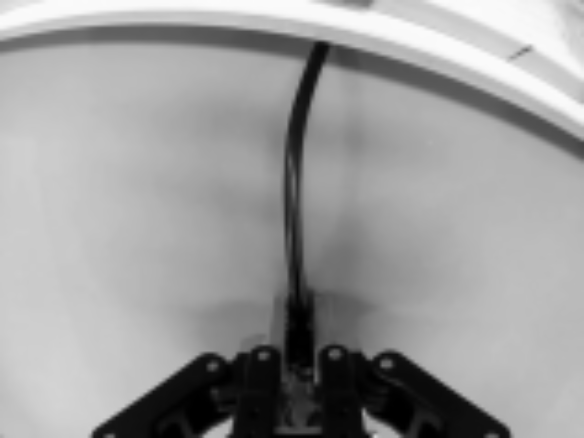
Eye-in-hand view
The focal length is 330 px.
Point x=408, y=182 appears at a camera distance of 5.7 inches.
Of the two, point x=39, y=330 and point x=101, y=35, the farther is point x=39, y=330.
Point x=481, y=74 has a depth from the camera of 3.6 inches.
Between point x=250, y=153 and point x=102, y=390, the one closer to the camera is point x=250, y=153.
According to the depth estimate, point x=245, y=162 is 5.9 inches from the camera.
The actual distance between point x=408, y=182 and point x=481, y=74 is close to 2.5 inches.
